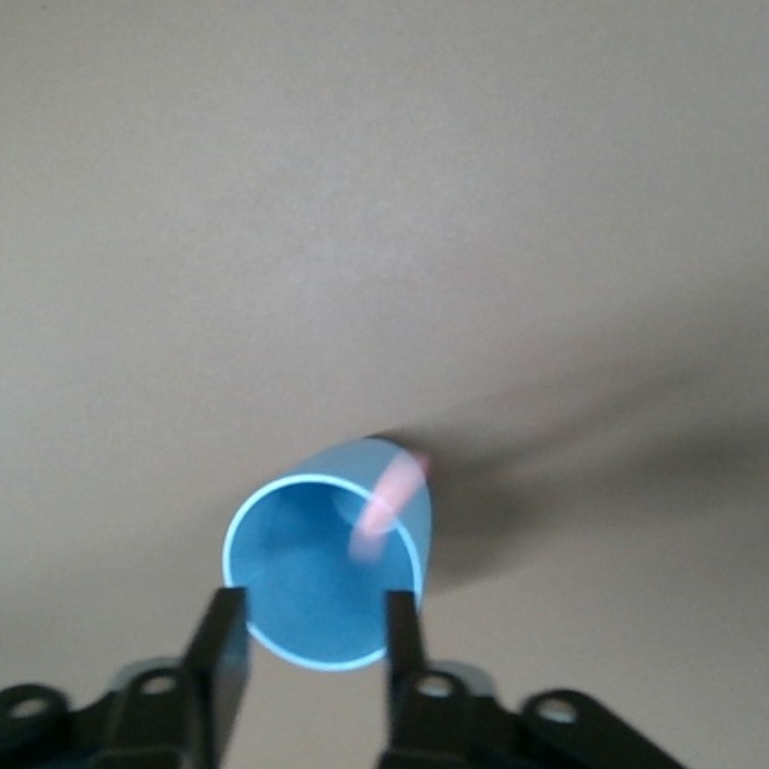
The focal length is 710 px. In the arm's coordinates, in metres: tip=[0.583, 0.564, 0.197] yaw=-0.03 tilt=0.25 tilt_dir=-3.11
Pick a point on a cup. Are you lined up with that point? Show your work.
Cup: at (307, 576)
Going straight down, the gripper lands at: (398, 504)
Offset right in the picture ≈ -0.050 m
Offset up in the picture ≈ -0.052 m
Picture right, in the arm's axes = (cos(yaw), sin(yaw)) = (cos(-0.03), sin(-0.03)) = (1.000, -0.030)
Picture up, in the arm's axes = (-sin(yaw), cos(yaw)) = (0.030, 1.000)
Move = offset right × picture right + offset up × picture up = -0.050 × (1.000, -0.030) + (-0.052) × (0.030, 1.000) = (-0.052, -0.050) m
Goal = tip + move = (0.583, 0.564) + (-0.052, -0.050) = (0.531, 0.514) m
Length of the move = √((-0.052)² + (-0.050)²) = 0.072 m
Lined up (within 0.02 m)? 0.072 ≥ 0.02, so no
